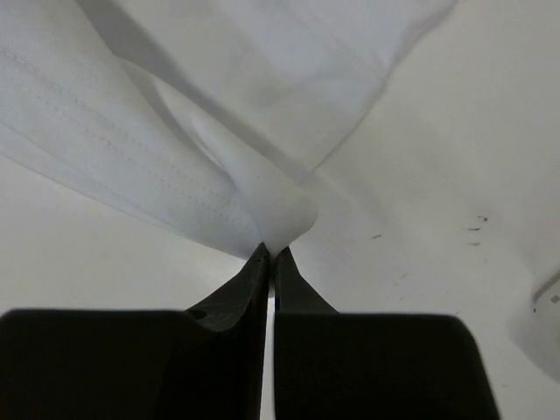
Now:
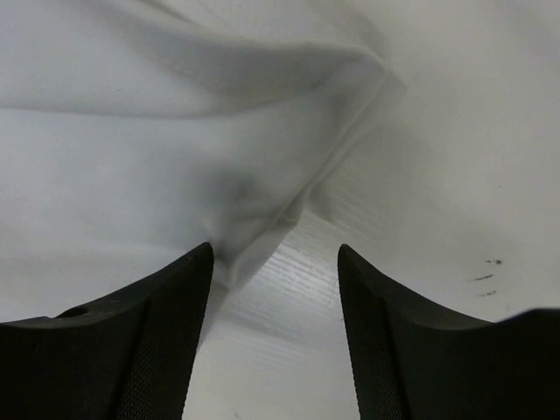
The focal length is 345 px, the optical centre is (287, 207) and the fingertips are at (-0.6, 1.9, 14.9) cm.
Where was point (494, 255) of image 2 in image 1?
[482, 214]
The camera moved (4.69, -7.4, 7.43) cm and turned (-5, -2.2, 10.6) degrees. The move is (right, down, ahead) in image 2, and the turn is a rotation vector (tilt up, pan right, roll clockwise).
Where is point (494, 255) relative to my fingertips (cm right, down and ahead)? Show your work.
Match in image 1: (482, 214)
Lens distortion: small
Corrected for the turn = (482, 214) rotated by (5, 2.2, -10.6) degrees = (496, 145)
Disparity in y = 145 - 255 = -110 px
Pixels from centre = 145 - 207 = -62 px
Depth = (focal length · move down - pixels from centre · move ahead) / disparity = (345 · (-7.4) - (-62) · 7.43) / (-110) = (-2553 - (-460.66)) / (-110) = -2092.34 / (-110) = 19.0 cm
Right of the camera ≈ 11.6 cm
Down from the camera ≈ 2.7 cm
From the fingertips = (right, down, depth) - fingertips = (11.6, 2.7, 19.0) - (-0.6, 1.9, 14.9) = (12.2, 0.8, 4.1) cm
Between the fingers? no
